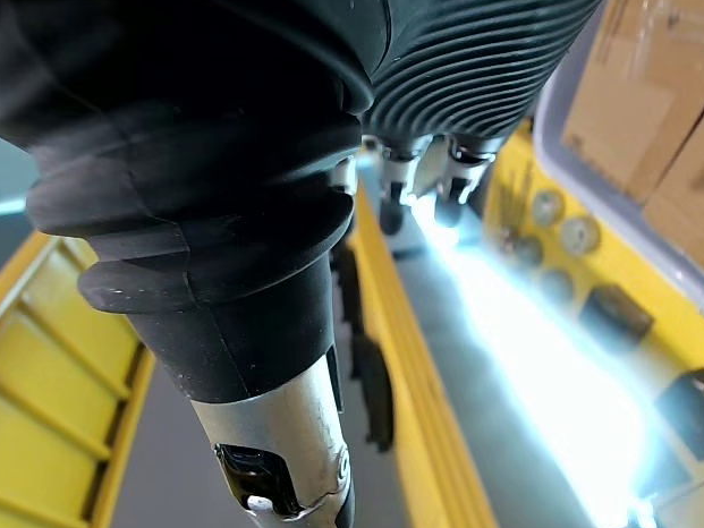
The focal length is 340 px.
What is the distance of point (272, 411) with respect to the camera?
0.271 feet

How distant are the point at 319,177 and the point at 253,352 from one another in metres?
0.039

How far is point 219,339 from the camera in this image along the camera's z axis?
0.228 ft

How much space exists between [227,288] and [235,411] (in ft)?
0.122

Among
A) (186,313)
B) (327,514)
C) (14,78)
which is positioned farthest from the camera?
(327,514)

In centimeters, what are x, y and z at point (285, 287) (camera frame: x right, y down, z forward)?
(-1.4, 0.5, 7.0)

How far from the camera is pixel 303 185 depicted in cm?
6.4

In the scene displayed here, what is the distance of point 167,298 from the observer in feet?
0.200

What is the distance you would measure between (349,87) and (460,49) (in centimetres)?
3.8

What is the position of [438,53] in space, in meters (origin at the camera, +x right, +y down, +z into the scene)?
(0.021, -0.050, 0.084)

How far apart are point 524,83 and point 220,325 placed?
10.2 cm

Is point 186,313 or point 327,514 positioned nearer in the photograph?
point 186,313

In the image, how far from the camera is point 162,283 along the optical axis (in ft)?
0.196

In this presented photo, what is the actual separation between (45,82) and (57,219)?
2.4cm

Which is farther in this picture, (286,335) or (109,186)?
(286,335)

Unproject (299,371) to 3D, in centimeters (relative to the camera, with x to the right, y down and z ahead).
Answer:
(-1.3, 2.6, 8.3)

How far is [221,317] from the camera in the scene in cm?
6.7

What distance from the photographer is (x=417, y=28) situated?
0.241 feet

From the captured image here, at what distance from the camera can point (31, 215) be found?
0.188 feet

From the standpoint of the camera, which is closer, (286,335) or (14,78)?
(14,78)

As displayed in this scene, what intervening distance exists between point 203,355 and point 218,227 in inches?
1.20

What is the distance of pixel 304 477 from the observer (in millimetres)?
93

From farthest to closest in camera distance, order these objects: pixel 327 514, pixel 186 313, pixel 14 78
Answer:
1. pixel 327 514
2. pixel 186 313
3. pixel 14 78
